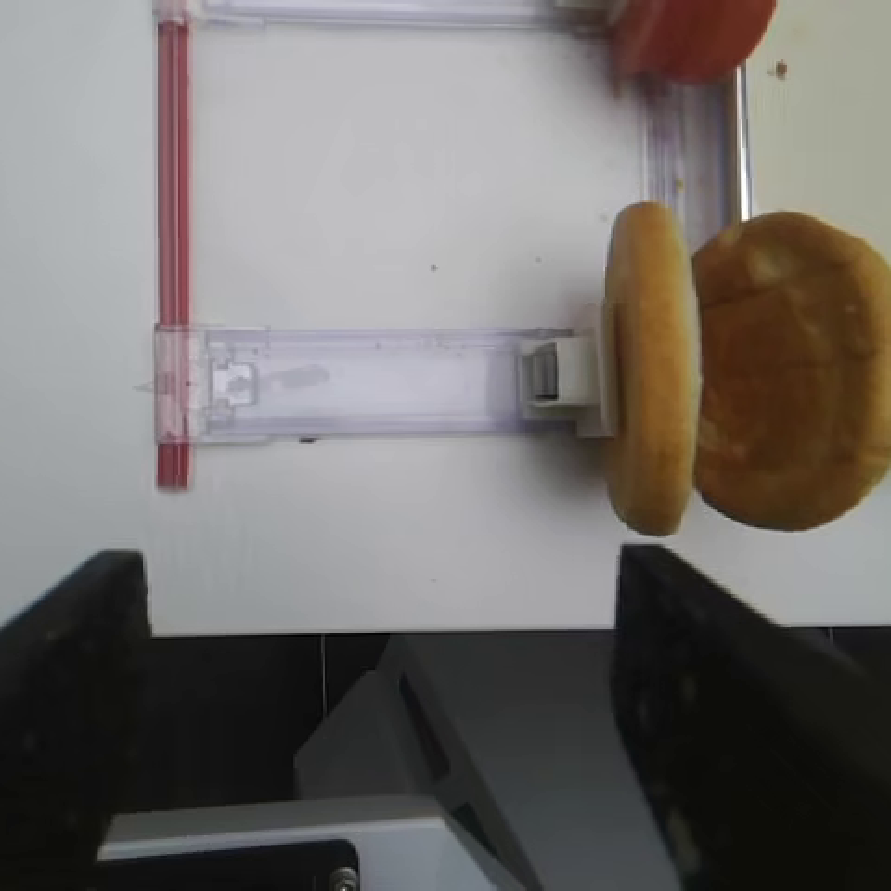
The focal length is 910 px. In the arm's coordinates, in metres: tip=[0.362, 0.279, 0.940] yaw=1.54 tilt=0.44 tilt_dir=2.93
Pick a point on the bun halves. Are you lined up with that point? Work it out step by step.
Bun halves: at (754, 372)
Where the gripper would land: (329, 515)
Error right in the picture: about 0.117 m
Error up in the picture: about 0.043 m
Picture right, in the arm's axes = (cos(yaw), sin(yaw)) = (cos(1.54), sin(1.54)) = (0.031, 1.000)
Picture up, in the arm's axes = (-sin(yaw), cos(yaw)) = (-1.000, 0.031)
Move = error right * picture right + error up * picture up = 0.117 * (0.031, 1.000) + 0.043 * (-1.000, 0.031) = (-0.039, 0.118) m
New position = tip + move = (0.362, 0.279) + (-0.039, 0.118) = (0.323, 0.397) m
Distance to move = sqrt((-0.039)^2 + 0.118^2) = 0.124 m
Lined up (within 0.02 m)? 0.124 >= 0.02, so no
